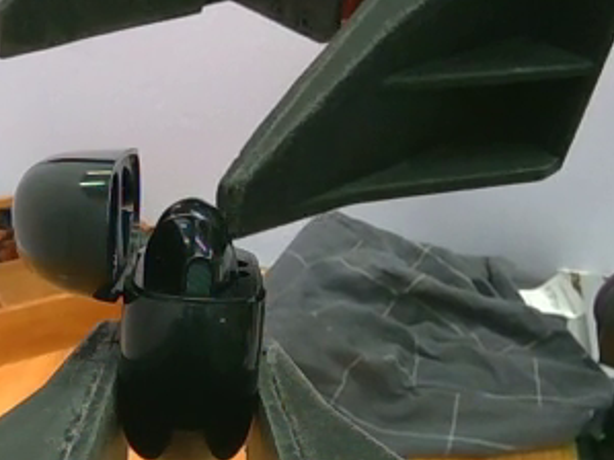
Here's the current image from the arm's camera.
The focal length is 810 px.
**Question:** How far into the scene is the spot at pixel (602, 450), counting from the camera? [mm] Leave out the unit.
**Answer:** 553

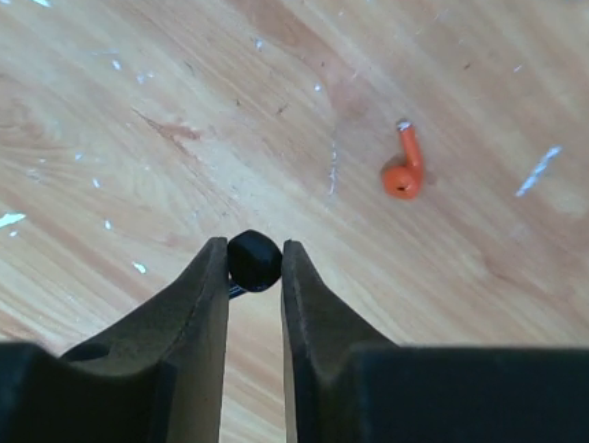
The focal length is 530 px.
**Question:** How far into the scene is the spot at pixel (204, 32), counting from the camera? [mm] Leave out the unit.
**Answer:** 206

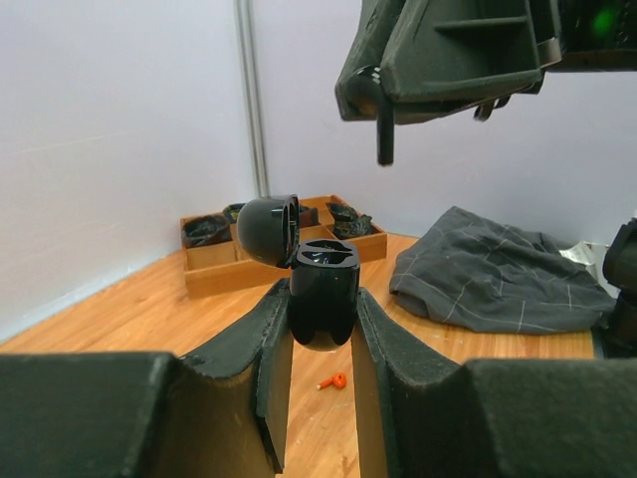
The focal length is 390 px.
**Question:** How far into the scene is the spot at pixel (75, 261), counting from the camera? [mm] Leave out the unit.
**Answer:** 638

